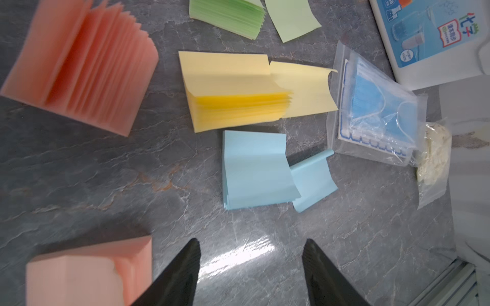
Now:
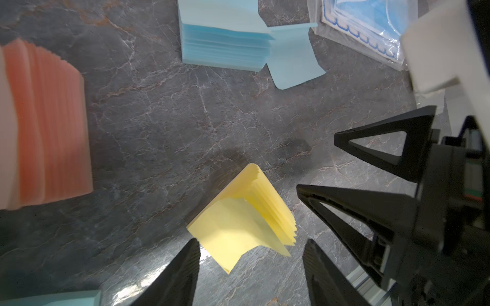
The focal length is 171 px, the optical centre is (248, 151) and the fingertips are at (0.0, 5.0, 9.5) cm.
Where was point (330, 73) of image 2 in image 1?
[341, 183]
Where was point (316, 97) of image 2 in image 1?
[328, 208]
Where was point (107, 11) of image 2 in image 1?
[171, 176]
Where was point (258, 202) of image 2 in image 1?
out of view
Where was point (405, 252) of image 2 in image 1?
out of view
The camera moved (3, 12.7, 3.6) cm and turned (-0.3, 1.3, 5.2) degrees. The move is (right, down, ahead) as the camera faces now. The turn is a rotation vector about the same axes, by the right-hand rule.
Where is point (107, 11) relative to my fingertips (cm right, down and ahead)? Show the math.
Same point in image 1: (171, 176)
Lens distortion: small
With the camera's turn undone = (171, 176) rotated by (0.3, -1.3, -5.2) degrees = (169, 182)
Parallax in y = 182 - 11 = 171 px
Pixels from centre = 182 - 151 = 31 px
Depth = (focal length * move down - pixels from centre * move ahead) / parallax = (171 * 12.7 - 31 * 3.6) / 171 = (2171.7 - 111.6) / 171 = 2060.1 / 171 = 12.0 cm
Right of the camera ~ -10.0 cm
Down from the camera ~ -9.3 cm
Offset = (right, down, depth) - fingertips = (-10.0, -9.3, 12.0) - (0.0, 5.0, 9.5) = (-10.0, -14.3, 2.5) cm
Between the fingers? no
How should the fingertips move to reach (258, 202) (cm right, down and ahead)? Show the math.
Same point in image 1: out of view, so can't triangulate
Estimated depth ~ 11.7 cm
Right of the camera ~ 0.6 cm
Down from the camera ~ 3.3 cm
Offset = (right, down, depth) - fingertips = (0.6, 3.3, 11.7) - (0.0, 5.0, 9.5) = (0.6, -1.7, 2.2) cm
Between the fingers? no
